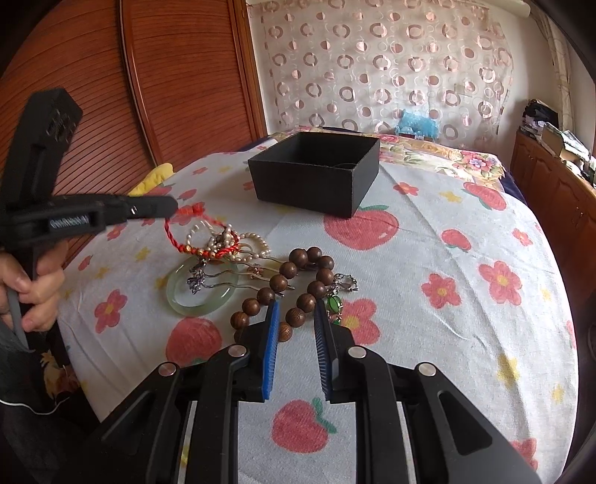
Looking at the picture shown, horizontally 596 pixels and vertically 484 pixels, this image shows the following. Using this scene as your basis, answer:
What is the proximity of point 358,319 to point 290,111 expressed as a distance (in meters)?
2.301

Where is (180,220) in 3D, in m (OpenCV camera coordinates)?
(-0.156, -0.041, 0.279)

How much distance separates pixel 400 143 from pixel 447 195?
108.1 cm

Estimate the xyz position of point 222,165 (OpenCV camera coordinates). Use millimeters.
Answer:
(-147, -169, 413)

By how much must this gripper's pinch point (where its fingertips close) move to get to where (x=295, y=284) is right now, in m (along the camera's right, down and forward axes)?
(-0.002, -0.010, 0.051)

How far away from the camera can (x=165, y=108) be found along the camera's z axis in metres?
0.708

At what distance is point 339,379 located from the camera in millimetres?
68

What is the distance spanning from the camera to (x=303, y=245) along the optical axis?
213mm

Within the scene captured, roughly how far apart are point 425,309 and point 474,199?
211mm

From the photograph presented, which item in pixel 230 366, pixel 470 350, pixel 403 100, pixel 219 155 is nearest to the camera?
pixel 230 366

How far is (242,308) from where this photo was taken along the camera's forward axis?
0.527 ft

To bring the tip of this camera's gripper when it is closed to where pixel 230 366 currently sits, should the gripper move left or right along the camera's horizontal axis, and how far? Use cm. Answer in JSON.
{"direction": "left", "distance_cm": 2.3}

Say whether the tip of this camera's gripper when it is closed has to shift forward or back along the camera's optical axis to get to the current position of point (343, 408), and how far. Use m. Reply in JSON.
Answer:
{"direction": "back", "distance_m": 0.021}

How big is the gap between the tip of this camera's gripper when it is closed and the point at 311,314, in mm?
32

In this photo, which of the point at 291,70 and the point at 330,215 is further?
the point at 291,70

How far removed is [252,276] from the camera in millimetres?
190

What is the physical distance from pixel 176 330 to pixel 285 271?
4.03 inches

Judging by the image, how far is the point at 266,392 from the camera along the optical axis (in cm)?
6.6

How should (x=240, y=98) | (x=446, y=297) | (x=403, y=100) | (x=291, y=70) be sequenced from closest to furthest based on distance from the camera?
(x=446, y=297)
(x=240, y=98)
(x=403, y=100)
(x=291, y=70)

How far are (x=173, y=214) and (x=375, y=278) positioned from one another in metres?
0.171

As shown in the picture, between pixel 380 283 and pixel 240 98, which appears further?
pixel 240 98

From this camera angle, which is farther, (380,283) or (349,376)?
(380,283)

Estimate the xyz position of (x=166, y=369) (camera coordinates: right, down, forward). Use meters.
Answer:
(-0.045, 0.041, 0.062)

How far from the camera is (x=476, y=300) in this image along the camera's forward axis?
140mm

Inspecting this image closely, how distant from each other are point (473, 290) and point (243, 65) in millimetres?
1458

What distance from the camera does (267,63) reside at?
164.5cm

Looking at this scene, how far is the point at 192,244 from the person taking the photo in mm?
236
